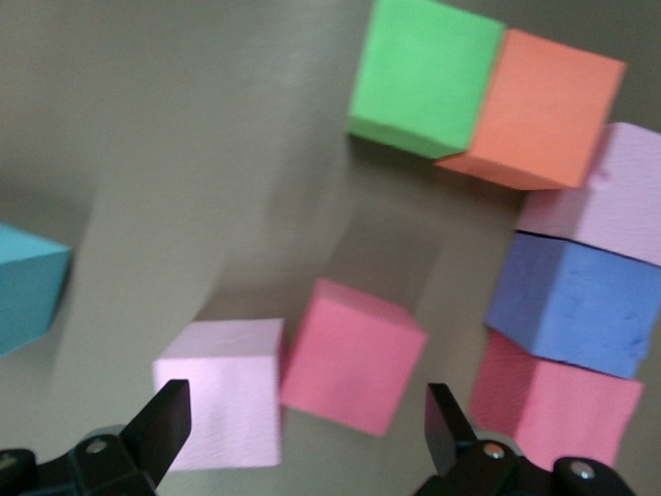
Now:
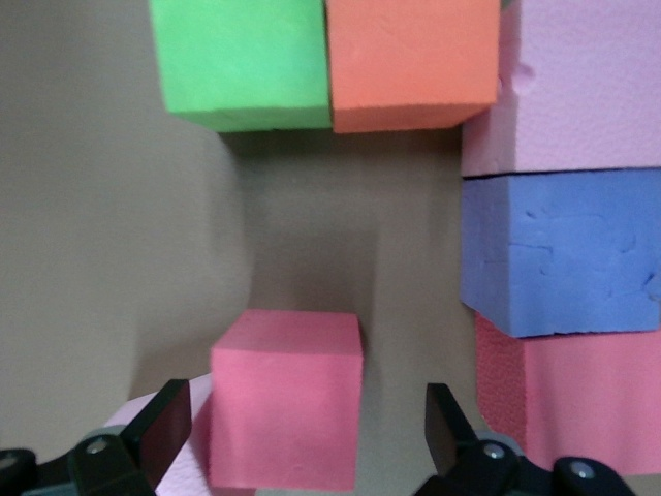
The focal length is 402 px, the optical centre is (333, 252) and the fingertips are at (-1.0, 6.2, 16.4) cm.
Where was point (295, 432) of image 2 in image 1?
[357, 377]
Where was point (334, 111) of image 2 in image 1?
[463, 155]
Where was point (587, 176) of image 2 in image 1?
[618, 258]
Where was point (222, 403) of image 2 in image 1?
[312, 340]
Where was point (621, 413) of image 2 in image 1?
[587, 432]
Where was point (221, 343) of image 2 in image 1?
[322, 295]
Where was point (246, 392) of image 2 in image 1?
[334, 336]
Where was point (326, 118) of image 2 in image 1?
[443, 155]
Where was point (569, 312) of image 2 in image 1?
[576, 349]
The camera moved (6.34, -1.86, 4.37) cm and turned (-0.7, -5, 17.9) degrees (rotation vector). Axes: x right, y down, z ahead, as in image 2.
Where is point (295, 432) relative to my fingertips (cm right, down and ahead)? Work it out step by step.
Match in image 1: (357, 377)
Lens distortion: small
With the camera's turn undone = (357, 377) rotated by (0.7, 5, -17.9) degrees = (429, 354)
Disparity in x = 429 − 295 = 134 px
Pixels from centre = 429 − 333 = 96 px
Depth = (focal length × move right − pixels from centre × move ahead) ÷ disparity = (402 × 6.34 − 96 × 4.37) ÷ 134 = (2548.68 − 419.52) ÷ 134 = 2129.16 ÷ 134 = 15.9 cm
Right of the camera = (x − centre x) × depth ÷ focal length = (295 − 333) × 15.9 ÷ 402 = -1.5 cm
Down from the camera = (y − centre y) × depth ÷ focal length = (432 − 252) × 15.9 ÷ 402 = 7.1 cm
From the fingertips = (right, down, depth) − fingertips = (-1.5, 7.1, 15.9) − (-1.0, 6.2, 16.4) = (-0.5, 0.9, -0.5) cm
If I closed now, would that point be between the fingertips? yes
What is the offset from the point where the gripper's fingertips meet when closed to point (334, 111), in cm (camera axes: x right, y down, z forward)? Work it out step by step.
Match in image 1: (463, 155)
Lens distortion: small
With the camera's turn undone = (463, 155) rotated by (0.7, 5, -17.9) degrees = (464, 105)
Disparity in x = 464 − 334 = 130 px
Pixels from centre = 464 − 333 = 131 px
Depth = (focal length × move right − pixels from centre × move ahead) ÷ disparity = (402 × 6.34 − 131 × 4.37) ÷ 130 = (2548.68 − 572.47) ÷ 130 = 1976.21 ÷ 130 = 15.2 cm
Right of the camera = (x − centre x) × depth ÷ focal length = (334 − 333) × 15.2 ÷ 402 = 0.0 cm
Down from the camera = (y − centre y) × depth ÷ focal length = (111 − 252) × 15.2 ÷ 402 = -5.3 cm
From the fingertips = (right, down, depth) − fingertips = (0.0, -5.3, 15.2) − (-1.0, 6.2, 16.4) = (1.0, -11.5, -1.2) cm
If I closed now, would that point be between the fingertips? no
